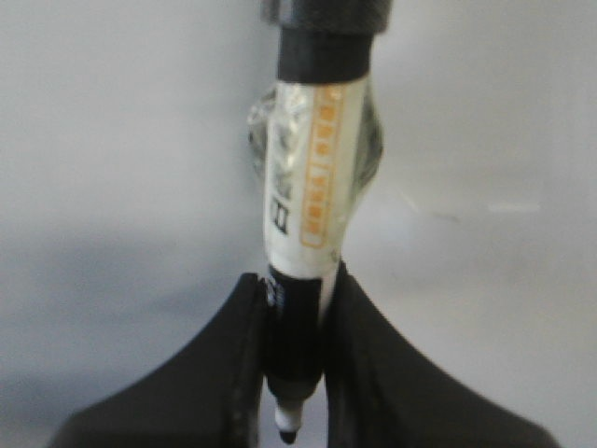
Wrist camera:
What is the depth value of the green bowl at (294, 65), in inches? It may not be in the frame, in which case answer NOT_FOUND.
NOT_FOUND
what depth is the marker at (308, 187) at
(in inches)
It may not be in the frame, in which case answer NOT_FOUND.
Approximately 3 in.
